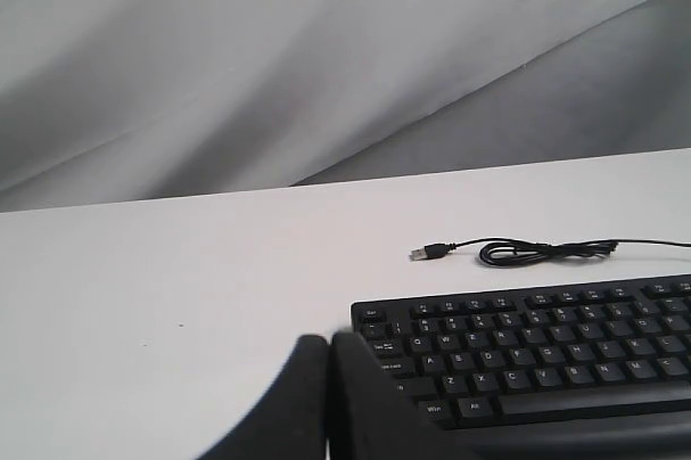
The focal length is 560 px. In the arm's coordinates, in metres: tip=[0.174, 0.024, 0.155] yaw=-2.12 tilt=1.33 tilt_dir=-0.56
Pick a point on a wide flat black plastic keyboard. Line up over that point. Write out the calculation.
Wide flat black plastic keyboard: pixel (543, 353)
Going straight down, the gripper lands: below the image
Gap right in the image ≈ 0.150 m
Gap up in the image ≈ 0.184 m
Image right, in the arm's axes = (cos(yaw), sin(yaw)) = (cos(-2.12), sin(-2.12)) = (-0.522, -0.853)
Image up, in the arm's axes = (-sin(yaw), cos(yaw)) = (0.853, -0.522)
Move = gap right × image right + gap up × image up = 0.150 × (-0.522, -0.853) + 0.184 × (0.853, -0.522) = (0.079, -0.224) m
Target = tip + move = (0.174, 0.024) + (0.079, -0.224) = (0.253, -0.200) m
Distance to move = √(0.079² + (-0.224)²) = 0.238 m
Already lined up (within 0.02 m)? 0.238 ≥ 0.02, so no
